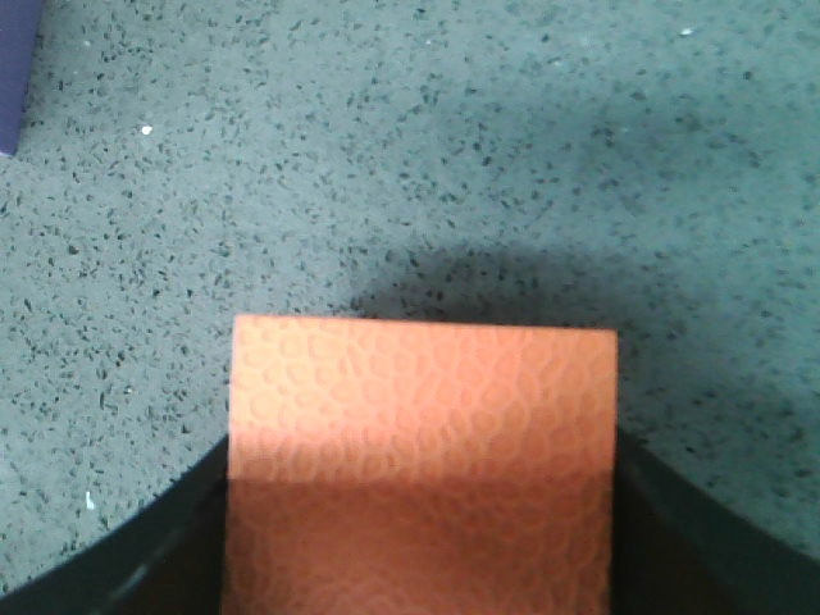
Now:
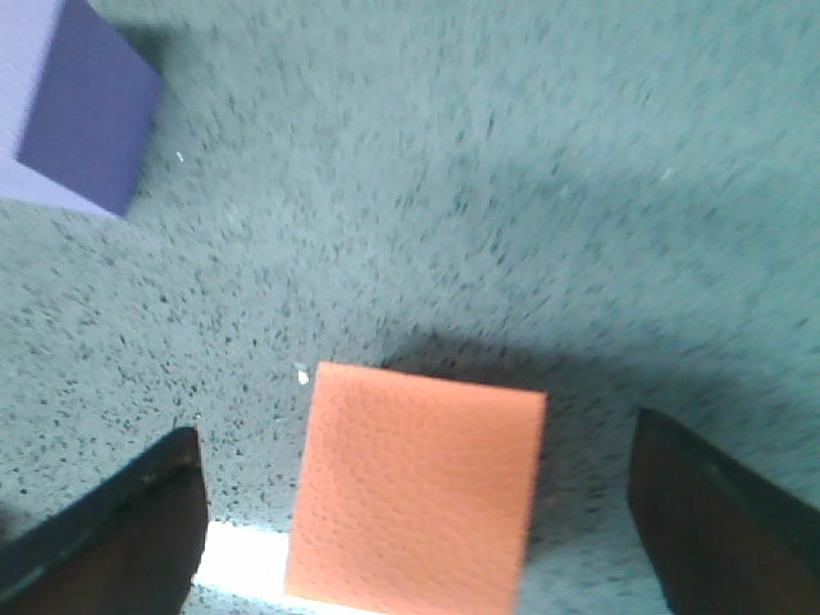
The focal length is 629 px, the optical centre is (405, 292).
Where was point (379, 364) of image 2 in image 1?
[348, 304]
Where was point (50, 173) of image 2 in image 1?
out of view
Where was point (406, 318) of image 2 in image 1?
[376, 245]
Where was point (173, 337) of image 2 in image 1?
[88, 296]
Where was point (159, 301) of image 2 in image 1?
[67, 253]
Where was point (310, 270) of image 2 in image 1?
[250, 198]
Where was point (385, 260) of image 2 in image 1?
[340, 176]
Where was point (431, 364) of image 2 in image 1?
[411, 299]
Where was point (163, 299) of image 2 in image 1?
[71, 249]
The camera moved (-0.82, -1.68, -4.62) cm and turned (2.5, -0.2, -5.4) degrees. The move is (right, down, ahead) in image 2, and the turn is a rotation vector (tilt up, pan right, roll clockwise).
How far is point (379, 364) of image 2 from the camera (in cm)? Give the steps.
In image 1: (348, 304)
Lens distortion: small
With the camera's turn undone = (348, 304) rotated by (-2.5, 0.2, 5.4) degrees = (348, 326)
Disparity in y = 326 − 364 = -38 px
Pixels from centre = 326 − 292 = 34 px
Depth = (focal length × move down − pixels from centre × move ahead) / disparity = (629 × (-1.68) − 34 × (-4.62)) / (-38) = (-1056.72 − (-157.08)) / (-38) = -899.64 / (-38) = 23.7 cm
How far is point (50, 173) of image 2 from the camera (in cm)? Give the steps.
In image 1: out of view, so can't triangulate
Depth ≈ 20.5 cm
